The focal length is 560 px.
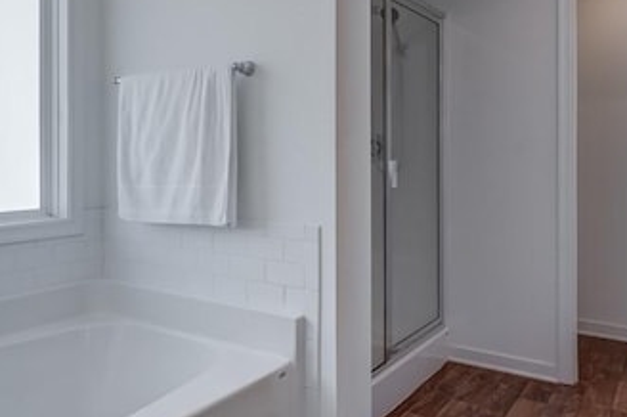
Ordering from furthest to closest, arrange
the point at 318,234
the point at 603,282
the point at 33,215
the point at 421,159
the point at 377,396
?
the point at 603,282 → the point at 421,159 → the point at 377,396 → the point at 33,215 → the point at 318,234

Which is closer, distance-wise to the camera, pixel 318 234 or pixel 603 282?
pixel 318 234

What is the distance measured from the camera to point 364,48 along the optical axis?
1.84 metres

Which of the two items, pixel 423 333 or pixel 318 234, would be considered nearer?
pixel 318 234

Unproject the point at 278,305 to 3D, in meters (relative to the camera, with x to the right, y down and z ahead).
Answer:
(-0.13, 0.32, 1.89)

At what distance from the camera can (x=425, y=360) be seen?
303 centimetres

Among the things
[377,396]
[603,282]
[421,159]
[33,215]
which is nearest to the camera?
[33,215]

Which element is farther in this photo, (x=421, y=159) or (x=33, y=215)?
(x=421, y=159)

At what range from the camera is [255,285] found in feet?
6.36

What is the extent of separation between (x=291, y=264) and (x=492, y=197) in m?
1.72

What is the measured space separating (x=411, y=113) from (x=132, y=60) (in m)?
1.47

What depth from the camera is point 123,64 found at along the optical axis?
220 cm

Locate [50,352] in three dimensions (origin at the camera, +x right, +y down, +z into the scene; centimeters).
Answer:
(-96, 52, 198)

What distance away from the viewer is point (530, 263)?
3103mm

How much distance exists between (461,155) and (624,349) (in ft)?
5.07

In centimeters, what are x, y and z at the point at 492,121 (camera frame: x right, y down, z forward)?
(97, -49, 315)

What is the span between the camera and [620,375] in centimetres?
318

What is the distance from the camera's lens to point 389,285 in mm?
2733

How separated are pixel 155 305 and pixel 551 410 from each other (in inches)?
73.8

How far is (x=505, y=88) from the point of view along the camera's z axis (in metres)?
3.10

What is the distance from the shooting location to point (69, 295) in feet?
7.17

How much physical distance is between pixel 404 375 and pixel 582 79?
2253mm

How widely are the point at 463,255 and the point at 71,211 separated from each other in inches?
84.9
